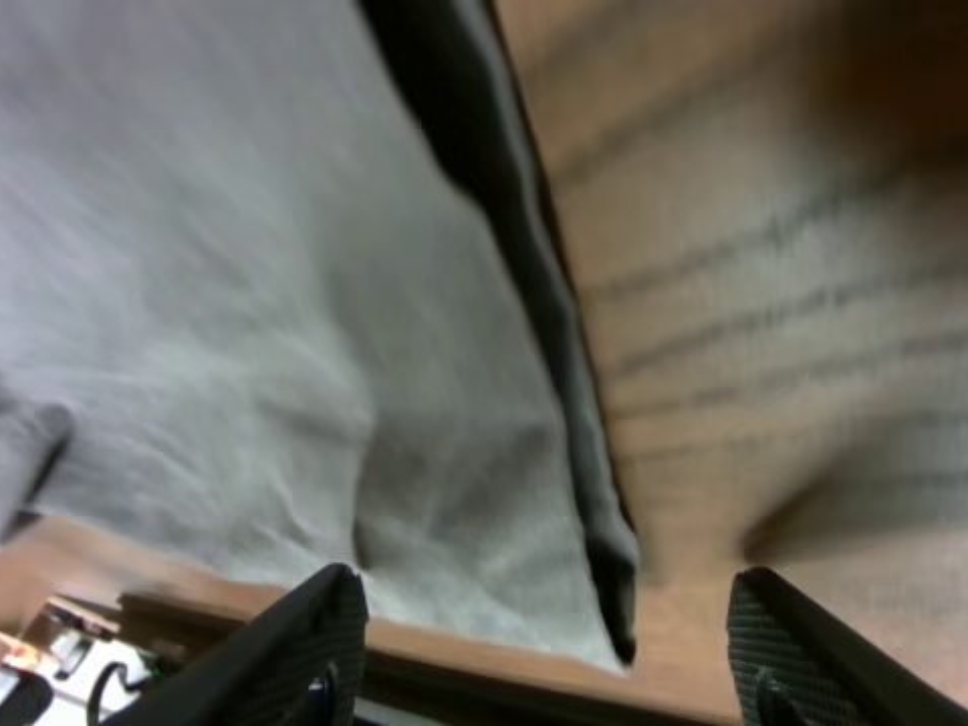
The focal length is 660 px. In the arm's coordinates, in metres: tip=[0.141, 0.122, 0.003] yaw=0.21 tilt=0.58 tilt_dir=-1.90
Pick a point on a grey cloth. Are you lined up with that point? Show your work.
Grey cloth: pixel (297, 366)
Spot straight below the gripper: (572, 515)
Gap right in the picture ≈ -0.048 m
Gap up in the picture ≈ 0.012 m
Picture right, in the arm's axes = (cos(yaw), sin(yaw)) = (cos(0.21), sin(0.21)) = (0.978, 0.208)
Picture up, in the arm's axes = (-sin(yaw), cos(yaw)) = (-0.208, 0.978)
Move = gap right * picture right + gap up * picture up = -0.048 * (0.978, 0.208) + 0.012 * (-0.208, 0.978) = (-0.049, 0.002) m
Goal = tip + move = (0.141, 0.122) + (-0.049, 0.002) = (0.092, 0.124) m
Distance to move = sqrt((-0.049)^2 + 0.002^2) = 0.049 m
Lined up (within 0.02 m)? 0.049 >= 0.02, so no
